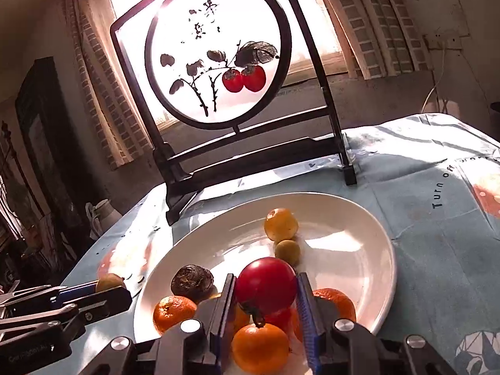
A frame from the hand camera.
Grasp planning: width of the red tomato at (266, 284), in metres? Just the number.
0.028

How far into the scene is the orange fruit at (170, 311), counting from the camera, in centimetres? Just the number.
18.1

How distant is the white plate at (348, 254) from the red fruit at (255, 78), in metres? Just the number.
0.301

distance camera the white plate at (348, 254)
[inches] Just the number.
8.8

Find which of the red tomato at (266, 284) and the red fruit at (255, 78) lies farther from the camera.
red fruit

